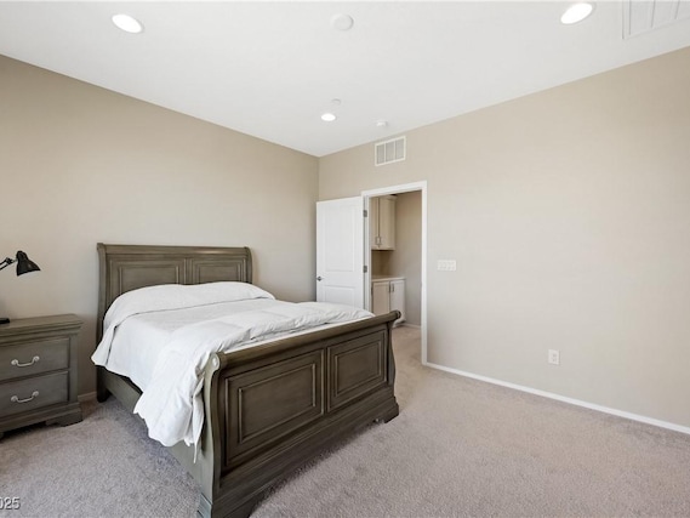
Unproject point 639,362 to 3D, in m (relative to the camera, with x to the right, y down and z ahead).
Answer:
(2.24, 0.78, 2.53)

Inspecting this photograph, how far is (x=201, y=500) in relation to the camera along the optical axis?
151cm

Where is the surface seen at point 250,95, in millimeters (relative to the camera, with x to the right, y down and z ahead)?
(-875, -1512, 3010)

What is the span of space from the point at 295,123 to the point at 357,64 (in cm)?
129

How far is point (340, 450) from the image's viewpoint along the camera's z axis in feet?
6.88

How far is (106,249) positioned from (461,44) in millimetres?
3241

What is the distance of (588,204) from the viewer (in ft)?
8.96

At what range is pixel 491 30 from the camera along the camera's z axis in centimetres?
217

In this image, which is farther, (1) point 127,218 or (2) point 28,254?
(1) point 127,218

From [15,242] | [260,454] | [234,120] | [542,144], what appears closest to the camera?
[260,454]

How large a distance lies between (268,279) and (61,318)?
2141 millimetres

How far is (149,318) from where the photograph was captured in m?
2.38

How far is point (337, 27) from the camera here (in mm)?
2108

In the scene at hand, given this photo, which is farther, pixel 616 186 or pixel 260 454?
pixel 616 186

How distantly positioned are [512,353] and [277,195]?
3253 millimetres

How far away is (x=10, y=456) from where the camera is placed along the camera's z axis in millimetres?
1959

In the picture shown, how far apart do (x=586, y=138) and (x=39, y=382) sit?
452cm

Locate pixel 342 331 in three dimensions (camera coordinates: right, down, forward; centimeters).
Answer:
(-2, 47, 211)

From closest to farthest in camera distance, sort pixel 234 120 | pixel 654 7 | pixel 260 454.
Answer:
1. pixel 260 454
2. pixel 654 7
3. pixel 234 120

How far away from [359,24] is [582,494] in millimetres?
2988

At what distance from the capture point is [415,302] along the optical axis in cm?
576

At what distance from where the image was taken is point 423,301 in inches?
147

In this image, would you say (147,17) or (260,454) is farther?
(147,17)
